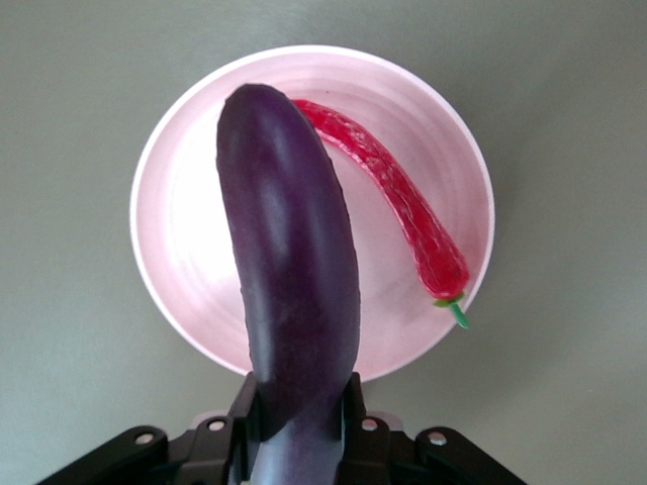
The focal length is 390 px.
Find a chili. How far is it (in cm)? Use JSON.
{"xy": [393, 206], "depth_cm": 21.2}
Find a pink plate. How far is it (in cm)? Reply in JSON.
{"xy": [182, 303], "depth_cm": 23.2}
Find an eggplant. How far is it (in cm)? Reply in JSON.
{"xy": [288, 273], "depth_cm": 12.4}
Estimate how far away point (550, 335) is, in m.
0.272
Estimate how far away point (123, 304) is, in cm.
25.9
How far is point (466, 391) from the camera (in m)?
0.289
